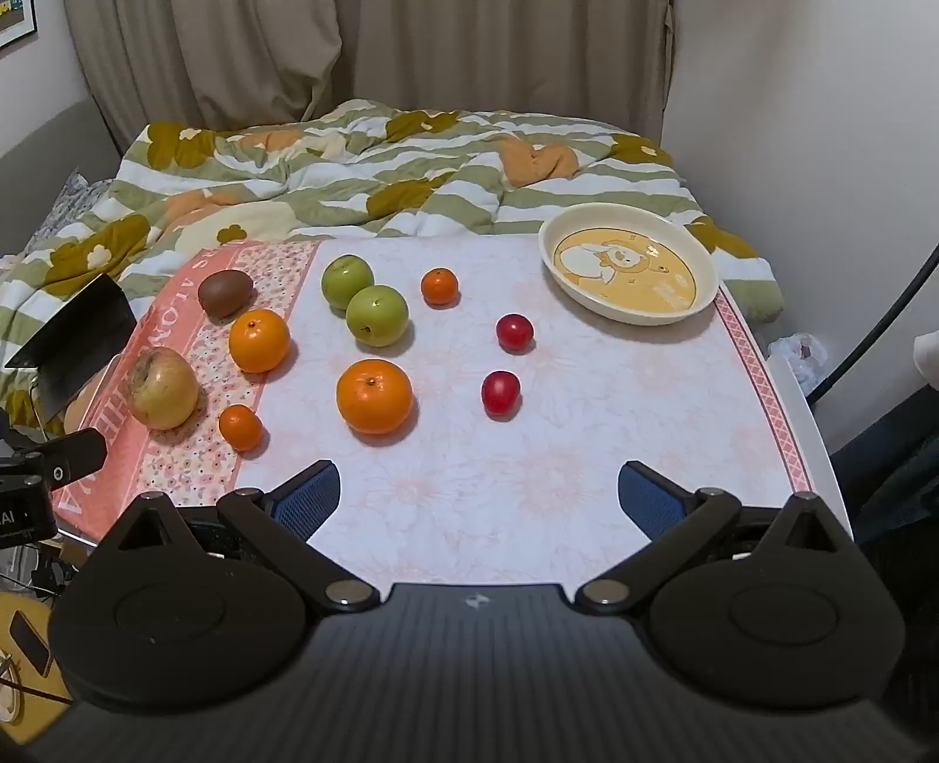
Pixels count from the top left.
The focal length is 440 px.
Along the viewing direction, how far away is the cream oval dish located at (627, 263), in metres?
0.457 metres

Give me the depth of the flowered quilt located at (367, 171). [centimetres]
98.9 centimetres

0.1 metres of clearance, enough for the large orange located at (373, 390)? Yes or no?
Yes

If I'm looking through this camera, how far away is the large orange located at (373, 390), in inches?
12.1 inches

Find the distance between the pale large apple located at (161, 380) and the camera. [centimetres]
29.1 centimetres

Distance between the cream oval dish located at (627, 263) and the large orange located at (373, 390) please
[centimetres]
31.2 centimetres

